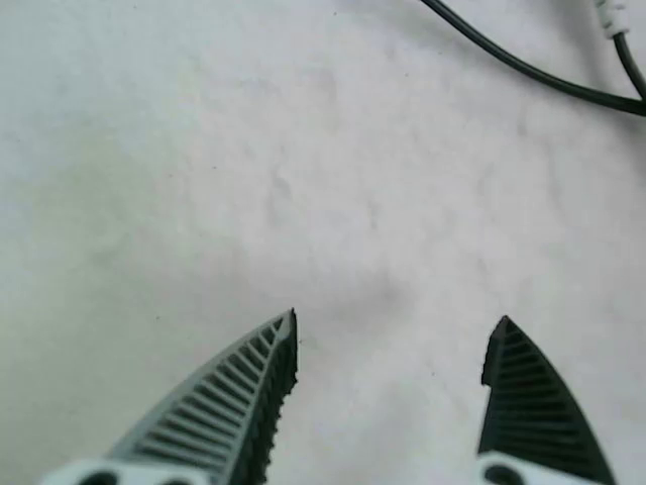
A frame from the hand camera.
Prompt: What distance separates the point at (550, 254) from the camera? Answer in a sentence.
Response: Along the camera's viewing axis, the point at (550, 254) is 0.152 meters out.

Prompt: Please report the distance between the lens and the point at (394, 290). Answer in a sentence.
Response: The point at (394, 290) appears at a camera distance of 0.160 meters.

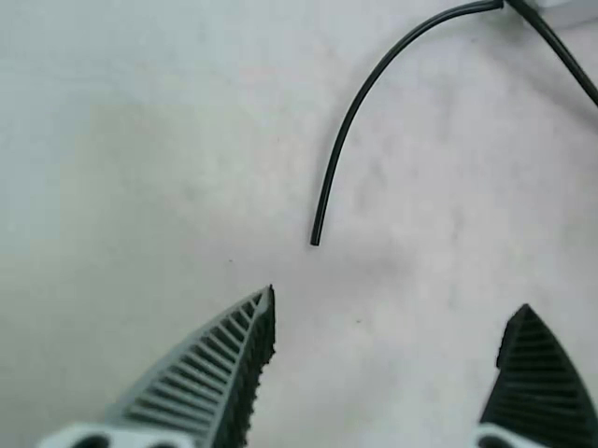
Prompt: What distance separates the point at (446, 331) from the camera? Answer in a sentence.
Response: Along the camera's viewing axis, the point at (446, 331) is 0.154 meters out.

Prompt: Please report the distance between the lens and the point at (101, 184). Answer in a sentence.
Response: The point at (101, 184) appears at a camera distance of 0.189 meters.

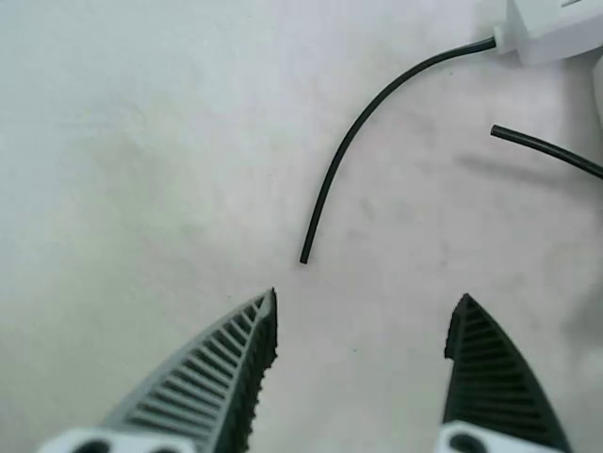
Prompt: What distance separates the point at (385, 109) from the camera? Answer in a sentence.
Response: Along the camera's viewing axis, the point at (385, 109) is 0.185 meters out.

Prompt: Please report the distance between the lens and the point at (399, 61). Answer in a sentence.
Response: The point at (399, 61) appears at a camera distance of 0.188 meters.

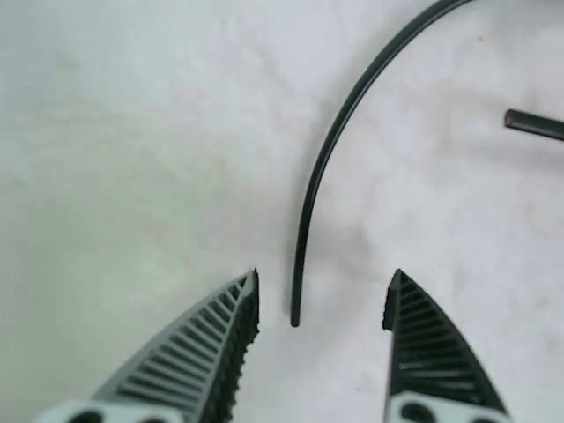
Prompt: What distance separates the point at (26, 161) from the camera? Answer in a sentence.
Response: Along the camera's viewing axis, the point at (26, 161) is 0.130 meters out.

Prompt: Please report the distance between the lens and the point at (372, 156). Answer in a sentence.
Response: The point at (372, 156) appears at a camera distance of 0.123 meters.

